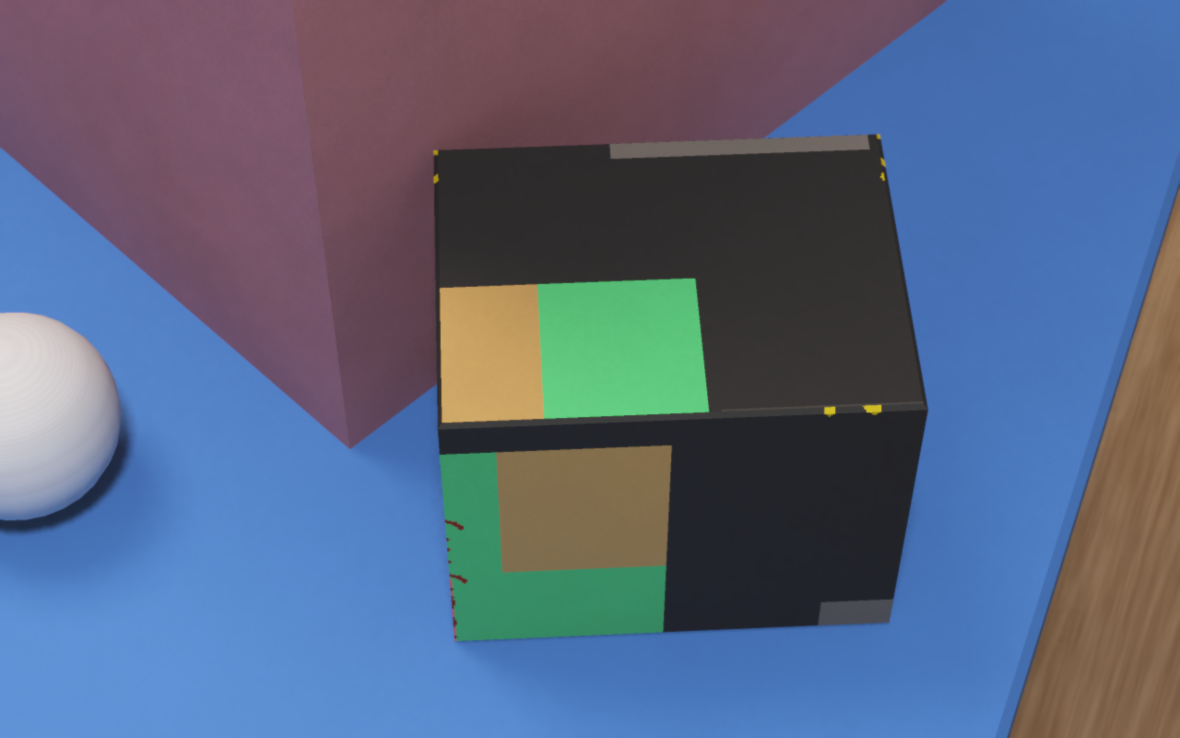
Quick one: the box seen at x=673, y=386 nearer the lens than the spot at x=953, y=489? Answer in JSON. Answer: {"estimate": true}
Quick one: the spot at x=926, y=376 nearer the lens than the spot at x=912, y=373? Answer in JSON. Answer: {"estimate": false}
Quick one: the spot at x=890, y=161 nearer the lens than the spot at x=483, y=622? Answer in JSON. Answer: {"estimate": false}
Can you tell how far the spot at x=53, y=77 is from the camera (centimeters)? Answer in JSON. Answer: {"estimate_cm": 48.3}
